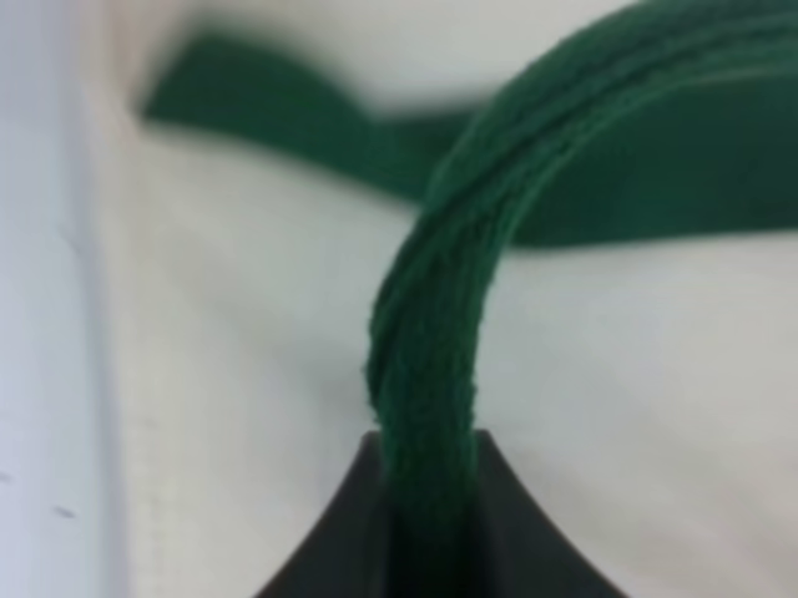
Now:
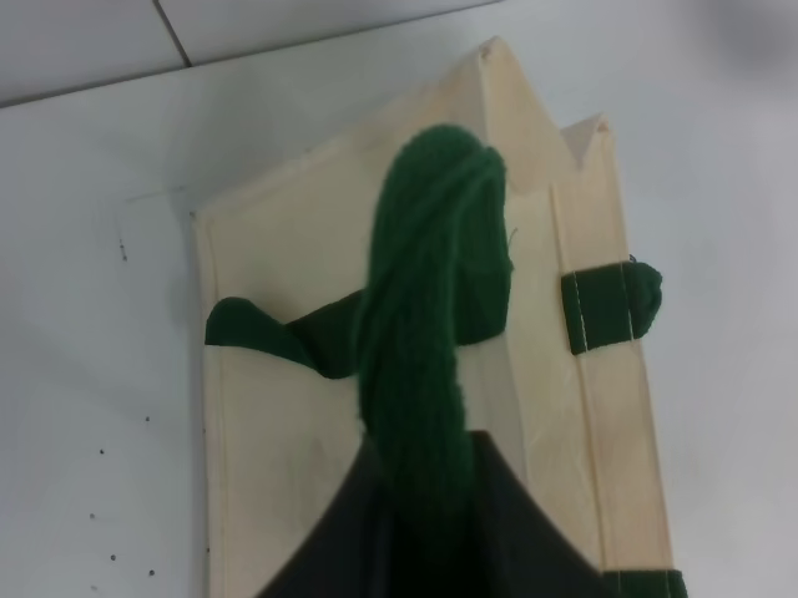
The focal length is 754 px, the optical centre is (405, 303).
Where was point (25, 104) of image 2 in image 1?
out of view
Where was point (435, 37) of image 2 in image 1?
out of view
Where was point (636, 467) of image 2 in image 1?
out of view
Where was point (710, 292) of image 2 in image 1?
out of view
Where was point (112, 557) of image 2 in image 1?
out of view
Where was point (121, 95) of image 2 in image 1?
out of view
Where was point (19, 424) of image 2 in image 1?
out of view
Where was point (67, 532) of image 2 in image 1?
out of view
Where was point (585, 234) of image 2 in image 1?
out of view
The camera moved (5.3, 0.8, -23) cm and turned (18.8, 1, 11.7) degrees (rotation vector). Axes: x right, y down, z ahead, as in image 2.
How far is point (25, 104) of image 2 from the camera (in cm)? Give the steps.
In image 1: out of view, so can't triangulate
Depth by eye ≈ 48.4 cm
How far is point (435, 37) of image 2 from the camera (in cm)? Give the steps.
In image 1: out of view, so can't triangulate
Depth by eye ≈ 49.0 cm
